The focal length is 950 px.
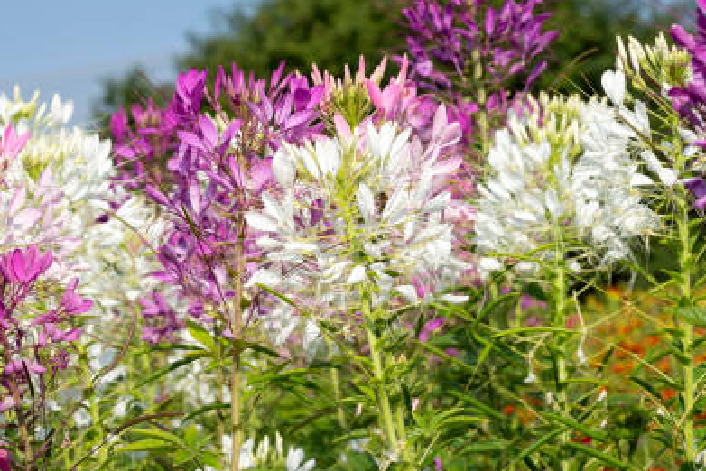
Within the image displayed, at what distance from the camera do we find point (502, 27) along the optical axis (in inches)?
170

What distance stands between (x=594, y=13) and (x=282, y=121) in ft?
84.2

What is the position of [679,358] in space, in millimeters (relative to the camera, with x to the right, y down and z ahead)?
(900, 337, 2668)

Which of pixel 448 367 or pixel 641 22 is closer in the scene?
pixel 641 22

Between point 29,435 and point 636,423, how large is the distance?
1905 millimetres

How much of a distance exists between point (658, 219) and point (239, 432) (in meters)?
1.45

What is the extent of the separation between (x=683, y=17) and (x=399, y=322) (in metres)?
1.13

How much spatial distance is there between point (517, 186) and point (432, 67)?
119 cm

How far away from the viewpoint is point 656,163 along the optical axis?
276cm

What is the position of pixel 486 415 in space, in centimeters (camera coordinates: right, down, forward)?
(34, 46, 244)

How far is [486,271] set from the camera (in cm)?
350

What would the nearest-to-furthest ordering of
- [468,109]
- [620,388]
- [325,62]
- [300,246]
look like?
[300,246] < [468,109] < [620,388] < [325,62]

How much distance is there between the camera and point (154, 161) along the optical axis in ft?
13.3

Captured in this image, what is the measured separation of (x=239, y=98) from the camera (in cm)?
262

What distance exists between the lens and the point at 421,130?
3510 mm

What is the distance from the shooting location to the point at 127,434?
10.3 ft

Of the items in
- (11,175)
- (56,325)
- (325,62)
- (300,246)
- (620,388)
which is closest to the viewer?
(300,246)

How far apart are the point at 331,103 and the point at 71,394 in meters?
1.41

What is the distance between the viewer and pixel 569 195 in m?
3.26

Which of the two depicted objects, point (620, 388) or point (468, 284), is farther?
point (620, 388)

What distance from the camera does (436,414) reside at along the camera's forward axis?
2.50 m

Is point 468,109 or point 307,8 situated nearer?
point 468,109

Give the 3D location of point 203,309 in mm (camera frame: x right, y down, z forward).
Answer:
(-475, 234, 2985)
